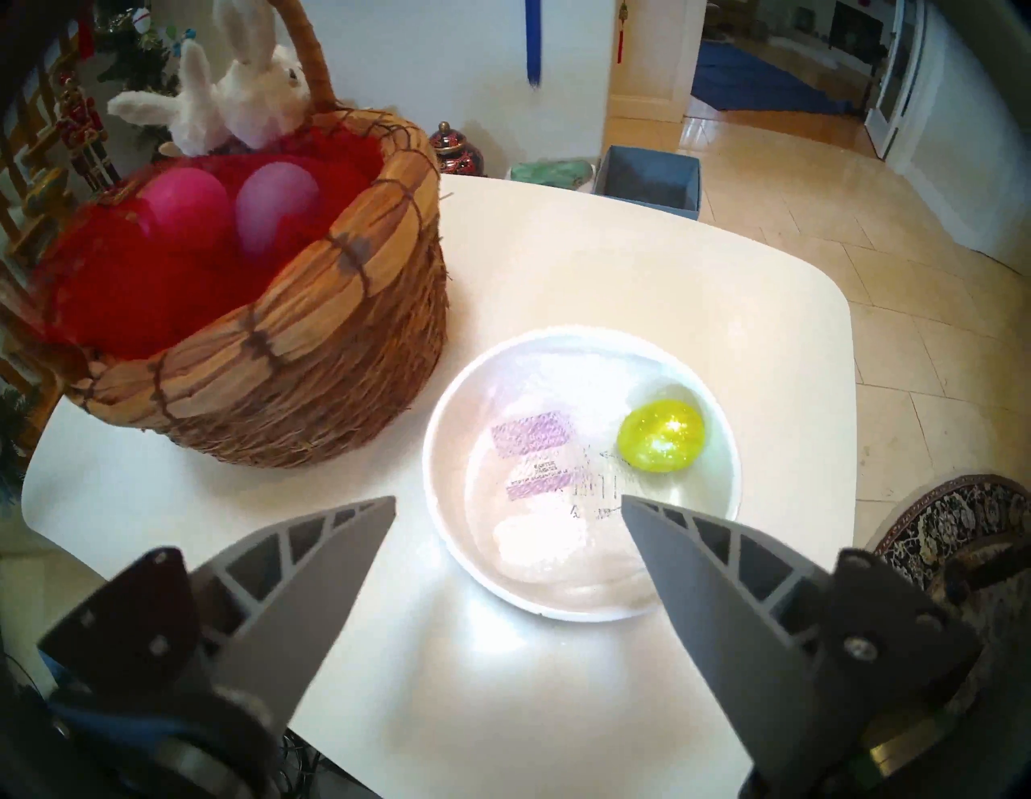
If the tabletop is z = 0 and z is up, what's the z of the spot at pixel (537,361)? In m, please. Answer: It's 0.040 m up.
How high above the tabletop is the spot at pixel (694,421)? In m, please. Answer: It's 0.051 m up.
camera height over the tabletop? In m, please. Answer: It's 0.209 m up.
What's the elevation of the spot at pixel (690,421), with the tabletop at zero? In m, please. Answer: It's 0.051 m up.
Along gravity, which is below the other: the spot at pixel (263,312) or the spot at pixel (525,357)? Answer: The spot at pixel (525,357) is lower.
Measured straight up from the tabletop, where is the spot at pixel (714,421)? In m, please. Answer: It's 0.051 m up.
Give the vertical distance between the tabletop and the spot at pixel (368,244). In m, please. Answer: Its height is 0.122 m.
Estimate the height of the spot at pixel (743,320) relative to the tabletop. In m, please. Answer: It's 0.000 m up.
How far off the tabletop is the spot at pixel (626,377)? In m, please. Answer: Its height is 0.034 m.
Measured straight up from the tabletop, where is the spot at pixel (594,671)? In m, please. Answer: It's 0.000 m up.
